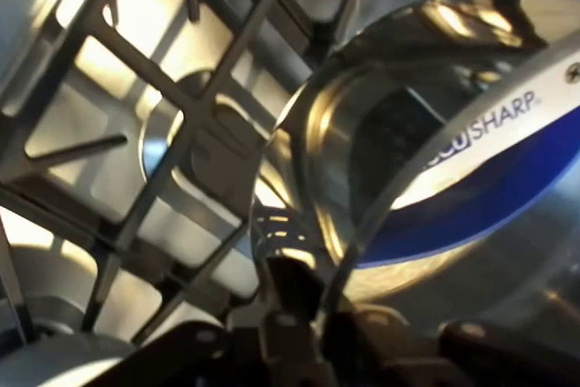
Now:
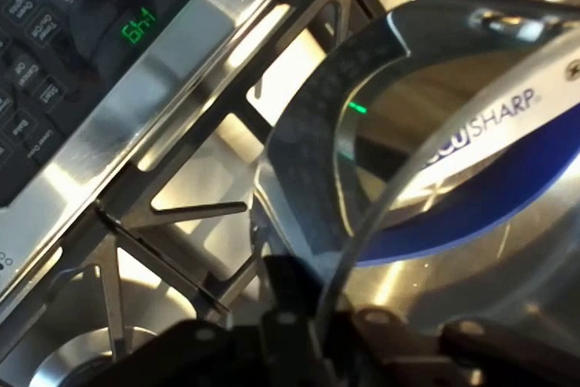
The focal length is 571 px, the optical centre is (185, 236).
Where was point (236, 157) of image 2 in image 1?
[102, 91]
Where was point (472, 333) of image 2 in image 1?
on the gripper
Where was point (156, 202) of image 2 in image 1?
[29, 148]
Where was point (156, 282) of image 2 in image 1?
[48, 239]
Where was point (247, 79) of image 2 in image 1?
[103, 0]
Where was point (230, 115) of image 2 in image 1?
[87, 41]
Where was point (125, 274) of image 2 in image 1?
[13, 236]
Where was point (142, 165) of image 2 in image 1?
[6, 111]
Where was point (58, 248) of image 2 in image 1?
out of view
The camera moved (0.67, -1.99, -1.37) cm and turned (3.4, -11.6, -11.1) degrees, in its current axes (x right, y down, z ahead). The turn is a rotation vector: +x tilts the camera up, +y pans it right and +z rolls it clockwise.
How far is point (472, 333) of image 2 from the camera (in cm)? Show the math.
Match in image 1: it moves with the camera, so can't triangulate
Depth by eye ≈ 11.8 cm
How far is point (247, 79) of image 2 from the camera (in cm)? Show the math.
Match in image 1: (103, 0)
Lens distortion: small
Without the rotation = (103, 0) rotated by (-3.4, 11.6, 11.1) degrees = (262, 39)
Shift in y = 39 − 79 = -40 px
Pixels from centre = 39 − 236 = -197 px
Depth = (focal length × move down − pixels from centre × move ahead) ÷ shift = (571 × (-1.99) − (-197) × (-1.37)) ÷ (-40) = (-1136.29 − 269.89) ÷ (-40) = -1406.18 ÷ (-40) = 35.2 cm
